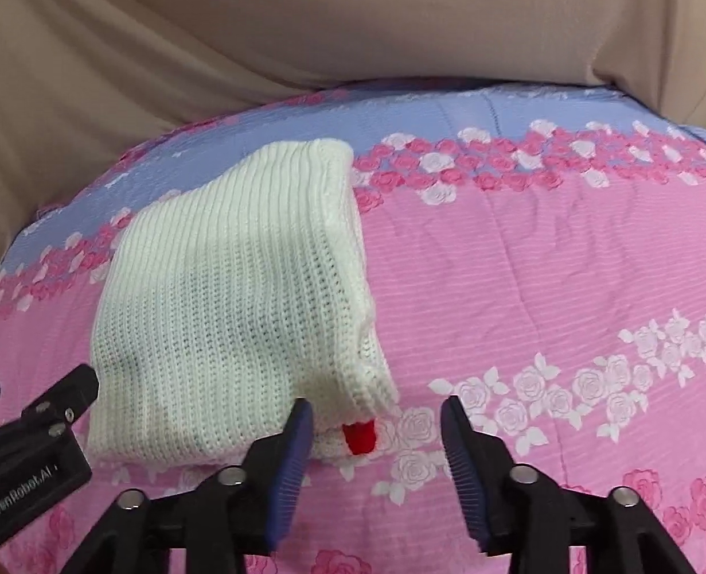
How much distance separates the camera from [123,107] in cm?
49.9

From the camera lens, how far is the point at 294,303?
0.651 ft

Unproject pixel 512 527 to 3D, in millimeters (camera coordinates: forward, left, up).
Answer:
(57, -33, -50)

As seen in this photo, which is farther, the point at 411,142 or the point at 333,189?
the point at 411,142

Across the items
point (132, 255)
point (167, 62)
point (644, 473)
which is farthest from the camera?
point (167, 62)

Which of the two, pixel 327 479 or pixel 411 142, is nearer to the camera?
pixel 327 479

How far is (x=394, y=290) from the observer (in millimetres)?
274

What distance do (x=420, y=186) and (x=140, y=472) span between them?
35.6 cm

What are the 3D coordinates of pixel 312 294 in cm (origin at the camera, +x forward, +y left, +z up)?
(19.4, 2.2, -0.4)

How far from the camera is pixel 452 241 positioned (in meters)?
0.295

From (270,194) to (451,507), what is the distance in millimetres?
241

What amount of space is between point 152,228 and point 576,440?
1.158ft

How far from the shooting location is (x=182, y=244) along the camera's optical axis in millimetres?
246

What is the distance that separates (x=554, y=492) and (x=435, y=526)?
0.148 meters

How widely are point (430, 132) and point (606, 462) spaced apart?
38.6 cm

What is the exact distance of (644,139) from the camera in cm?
34.0

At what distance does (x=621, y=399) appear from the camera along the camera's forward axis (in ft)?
0.599

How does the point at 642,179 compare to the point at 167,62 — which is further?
the point at 167,62

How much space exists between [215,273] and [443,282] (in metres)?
0.168

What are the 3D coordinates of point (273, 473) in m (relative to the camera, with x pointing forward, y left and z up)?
(0.079, 0.021, -0.046)

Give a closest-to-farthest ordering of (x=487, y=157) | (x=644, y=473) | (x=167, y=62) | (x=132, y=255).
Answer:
(x=644, y=473) < (x=132, y=255) < (x=487, y=157) < (x=167, y=62)

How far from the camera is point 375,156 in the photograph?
0.388m

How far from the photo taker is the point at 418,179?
13.88 inches
